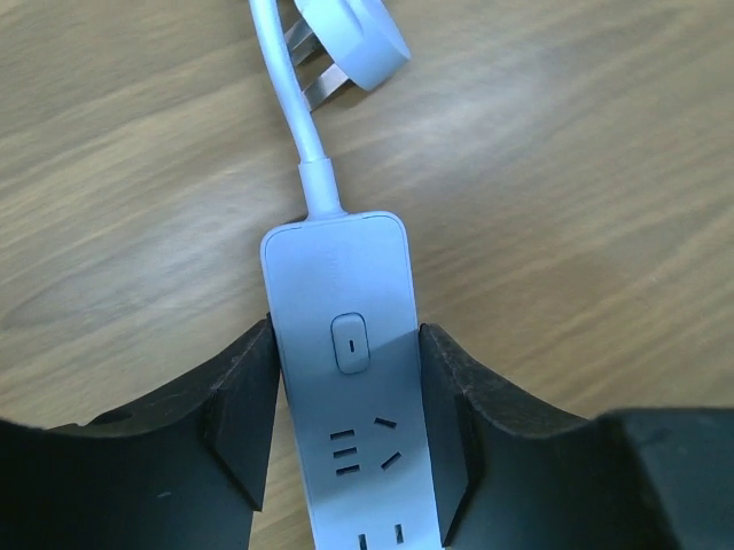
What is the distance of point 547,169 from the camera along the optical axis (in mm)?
162

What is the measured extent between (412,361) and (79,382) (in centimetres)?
12.0

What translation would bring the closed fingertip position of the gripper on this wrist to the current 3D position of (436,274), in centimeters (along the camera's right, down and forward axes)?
(3.0, -1.9, 1.6)

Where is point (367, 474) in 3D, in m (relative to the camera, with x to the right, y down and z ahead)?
(-0.001, 0.062, 0.144)

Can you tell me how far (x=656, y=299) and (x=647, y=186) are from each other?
45 mm

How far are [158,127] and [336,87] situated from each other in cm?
6.0

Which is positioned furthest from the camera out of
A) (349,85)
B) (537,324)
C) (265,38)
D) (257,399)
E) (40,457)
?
(537,324)

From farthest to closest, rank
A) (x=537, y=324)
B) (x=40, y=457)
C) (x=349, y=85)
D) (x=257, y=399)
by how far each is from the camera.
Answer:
(x=537, y=324) > (x=349, y=85) > (x=257, y=399) > (x=40, y=457)

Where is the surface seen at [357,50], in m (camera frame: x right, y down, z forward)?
(-0.004, -0.063, 0.123)

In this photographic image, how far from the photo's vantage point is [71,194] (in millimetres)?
148

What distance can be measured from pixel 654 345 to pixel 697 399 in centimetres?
3.4

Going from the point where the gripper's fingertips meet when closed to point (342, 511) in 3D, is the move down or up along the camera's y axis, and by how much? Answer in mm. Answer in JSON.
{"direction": "down", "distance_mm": 59}

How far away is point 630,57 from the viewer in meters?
0.16

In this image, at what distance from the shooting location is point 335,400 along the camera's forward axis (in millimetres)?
138

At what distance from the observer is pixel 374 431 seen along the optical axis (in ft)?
0.47

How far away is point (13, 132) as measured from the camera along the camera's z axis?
14.3cm

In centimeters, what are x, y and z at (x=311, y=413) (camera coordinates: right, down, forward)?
(-1.8, 4.0, 13.7)

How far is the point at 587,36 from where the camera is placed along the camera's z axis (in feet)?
0.51

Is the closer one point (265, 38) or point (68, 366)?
point (265, 38)

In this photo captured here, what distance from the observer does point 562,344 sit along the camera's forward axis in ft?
0.58

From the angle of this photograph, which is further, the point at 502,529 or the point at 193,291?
the point at 193,291

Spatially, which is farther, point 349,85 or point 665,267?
point 665,267

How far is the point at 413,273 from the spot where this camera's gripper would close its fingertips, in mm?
33

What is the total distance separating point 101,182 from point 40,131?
24 millimetres

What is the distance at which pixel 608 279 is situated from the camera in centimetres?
17.2

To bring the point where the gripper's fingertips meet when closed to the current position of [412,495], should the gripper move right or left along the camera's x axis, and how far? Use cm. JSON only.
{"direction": "right", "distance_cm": 2.0}

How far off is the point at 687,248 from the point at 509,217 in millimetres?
74
